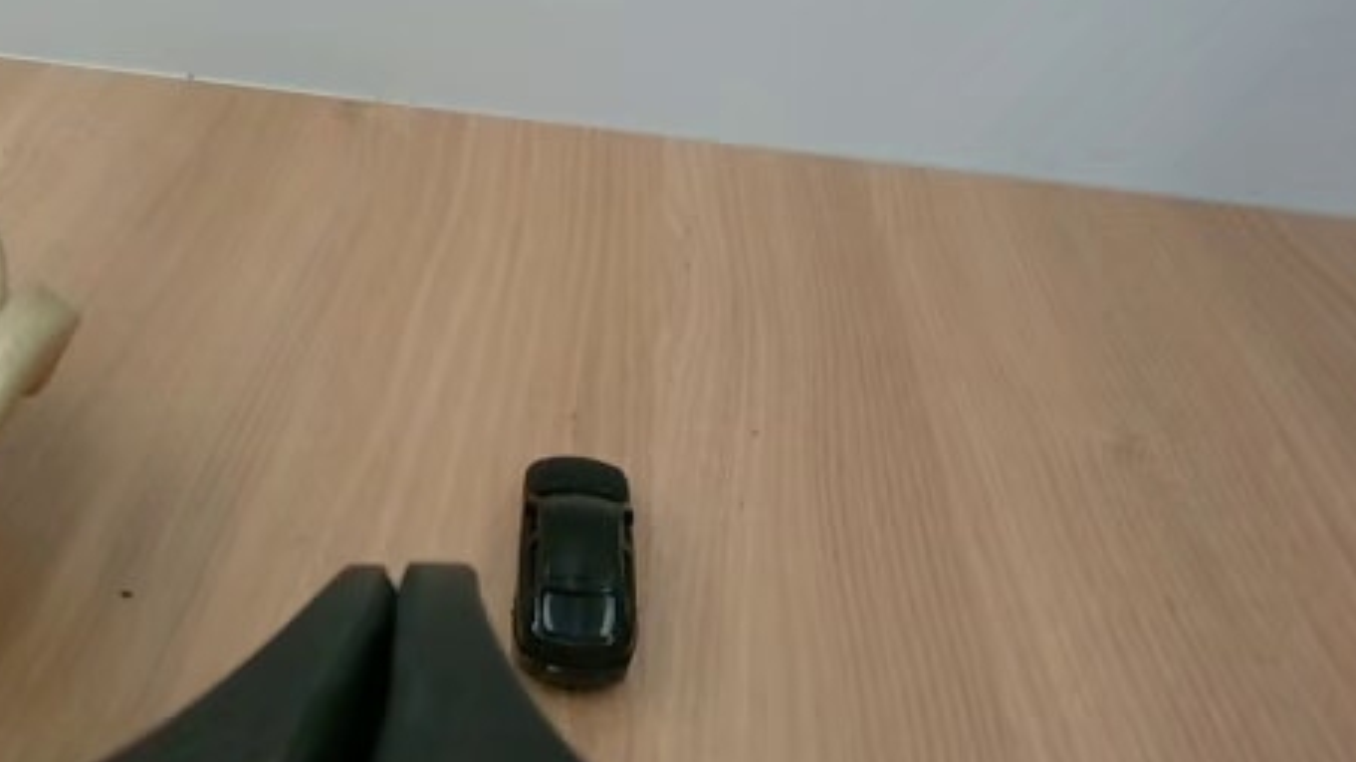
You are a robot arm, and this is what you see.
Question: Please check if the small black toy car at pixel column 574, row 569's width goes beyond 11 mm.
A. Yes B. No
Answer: A

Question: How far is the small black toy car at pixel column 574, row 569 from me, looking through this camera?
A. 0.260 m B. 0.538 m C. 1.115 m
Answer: A

